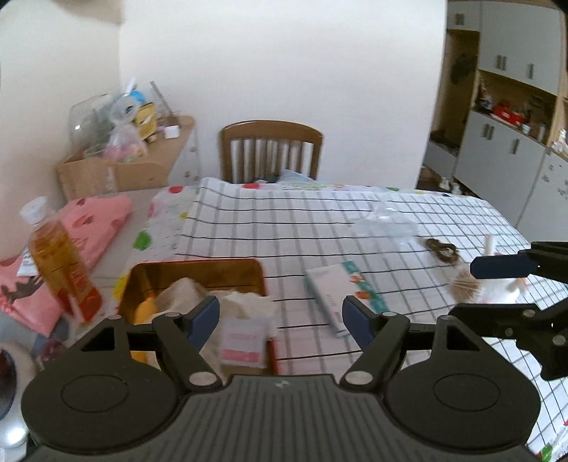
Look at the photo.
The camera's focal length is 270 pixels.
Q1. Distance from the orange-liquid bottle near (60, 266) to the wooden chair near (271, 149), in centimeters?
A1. Approximately 108.3 cm.

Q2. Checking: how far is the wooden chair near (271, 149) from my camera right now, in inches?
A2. Its depth is about 47.5 in.

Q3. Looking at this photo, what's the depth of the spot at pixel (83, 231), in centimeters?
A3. Roughly 44.5 cm from the viewpoint.

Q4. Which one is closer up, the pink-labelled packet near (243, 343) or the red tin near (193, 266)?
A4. That would be the pink-labelled packet.

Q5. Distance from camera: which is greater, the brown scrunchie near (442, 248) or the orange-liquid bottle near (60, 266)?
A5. The brown scrunchie, it's more distant.

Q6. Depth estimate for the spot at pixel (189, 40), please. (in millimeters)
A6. 879 mm from the camera.

